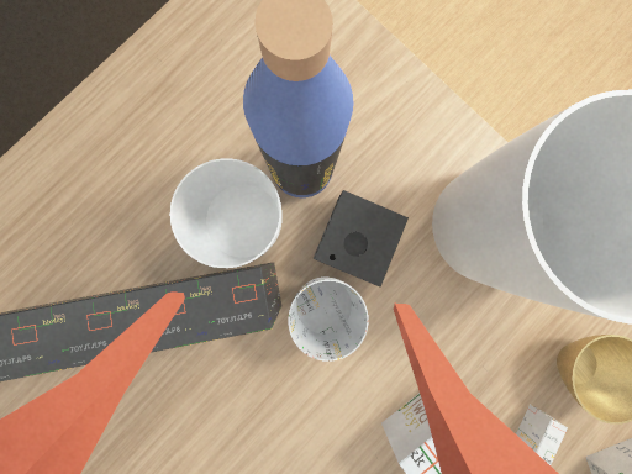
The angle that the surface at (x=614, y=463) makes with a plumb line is 0°.
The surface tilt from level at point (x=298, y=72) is 90°.
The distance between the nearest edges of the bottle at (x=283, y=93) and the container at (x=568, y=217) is 10.7 cm.
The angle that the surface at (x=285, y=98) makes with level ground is 62°.
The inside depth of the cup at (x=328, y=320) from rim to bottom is 5.6 cm.
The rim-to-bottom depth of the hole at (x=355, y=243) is 0.5 cm.
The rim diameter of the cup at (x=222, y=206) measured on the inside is 8.5 cm.
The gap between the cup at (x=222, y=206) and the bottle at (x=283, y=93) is 0.6 cm.
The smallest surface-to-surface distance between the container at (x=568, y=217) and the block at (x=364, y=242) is 3.5 cm.
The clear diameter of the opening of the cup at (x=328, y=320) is 6.3 cm.
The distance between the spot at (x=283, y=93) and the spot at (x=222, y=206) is 17.1 cm.
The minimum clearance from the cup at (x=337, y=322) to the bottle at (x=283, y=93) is 8.1 cm.
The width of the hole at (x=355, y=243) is 2.3 cm.
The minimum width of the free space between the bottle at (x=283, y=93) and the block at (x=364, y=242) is 1.7 cm.
